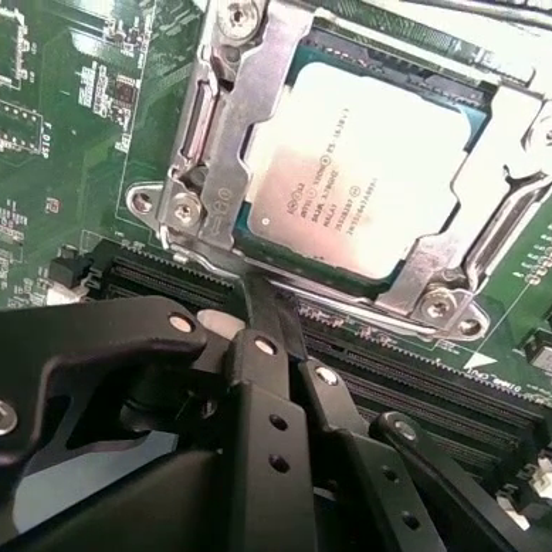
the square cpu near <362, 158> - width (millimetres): 46
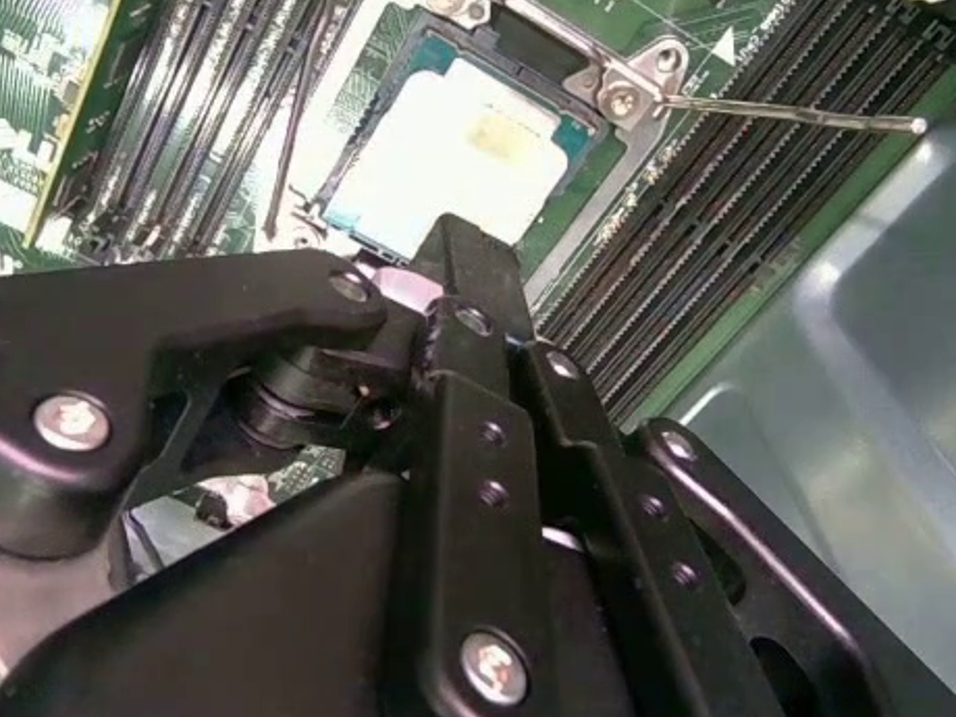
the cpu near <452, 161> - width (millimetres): 44
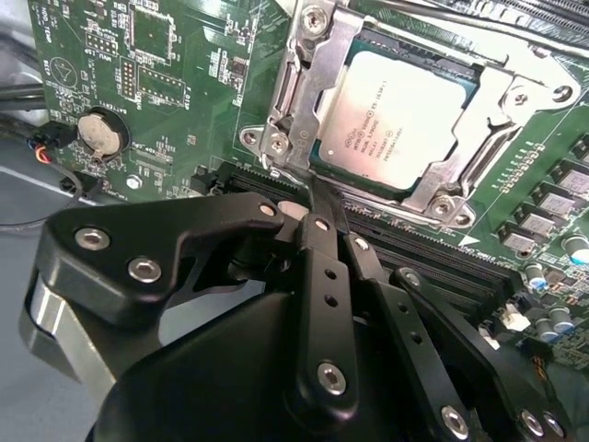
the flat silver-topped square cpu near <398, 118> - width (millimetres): 45
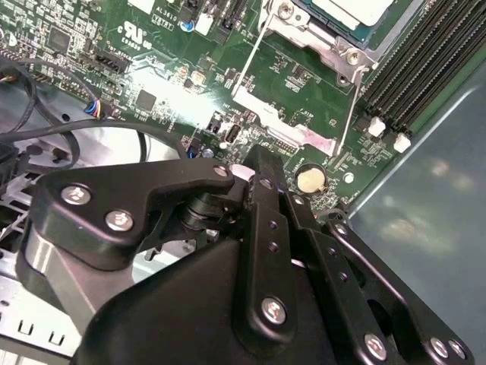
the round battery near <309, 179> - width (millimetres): 23
